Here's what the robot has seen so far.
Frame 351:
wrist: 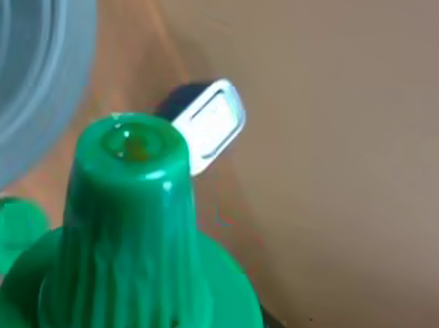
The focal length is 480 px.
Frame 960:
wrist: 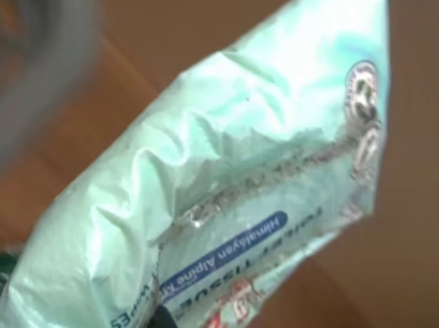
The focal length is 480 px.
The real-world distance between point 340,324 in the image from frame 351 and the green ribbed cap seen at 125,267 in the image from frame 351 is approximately 1029 mm.
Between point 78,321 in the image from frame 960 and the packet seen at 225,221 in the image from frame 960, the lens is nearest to point 78,321 in the image from frame 960.
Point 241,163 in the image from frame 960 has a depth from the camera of 105 mm.
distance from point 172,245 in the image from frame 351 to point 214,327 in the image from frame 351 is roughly 18 mm
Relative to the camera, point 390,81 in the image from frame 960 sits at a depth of 634 mm.
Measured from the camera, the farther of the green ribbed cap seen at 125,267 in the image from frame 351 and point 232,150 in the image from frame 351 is point 232,150 in the image from frame 351.
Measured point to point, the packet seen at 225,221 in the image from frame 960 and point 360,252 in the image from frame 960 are 807 mm apart.
